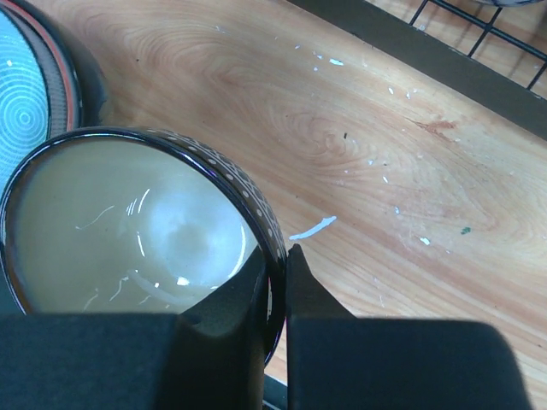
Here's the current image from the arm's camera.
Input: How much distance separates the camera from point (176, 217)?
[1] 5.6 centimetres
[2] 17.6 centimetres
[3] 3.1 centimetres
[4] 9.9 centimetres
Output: 2
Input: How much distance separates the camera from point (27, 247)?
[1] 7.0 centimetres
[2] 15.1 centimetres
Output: 2
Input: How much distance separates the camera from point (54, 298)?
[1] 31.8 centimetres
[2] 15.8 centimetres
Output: 2
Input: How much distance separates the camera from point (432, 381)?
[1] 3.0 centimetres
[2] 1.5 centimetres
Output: 1
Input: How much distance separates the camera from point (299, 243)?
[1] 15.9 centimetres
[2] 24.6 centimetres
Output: 2
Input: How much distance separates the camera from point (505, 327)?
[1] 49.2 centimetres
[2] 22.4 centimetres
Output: 2
